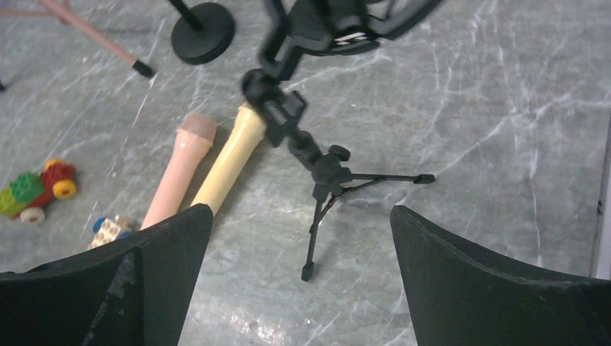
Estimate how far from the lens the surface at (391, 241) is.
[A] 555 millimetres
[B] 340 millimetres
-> [B] 340 millimetres
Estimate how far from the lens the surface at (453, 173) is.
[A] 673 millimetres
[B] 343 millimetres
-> [B] 343 millimetres
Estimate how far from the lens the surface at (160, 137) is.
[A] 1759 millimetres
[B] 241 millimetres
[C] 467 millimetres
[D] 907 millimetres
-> [C] 467 millimetres
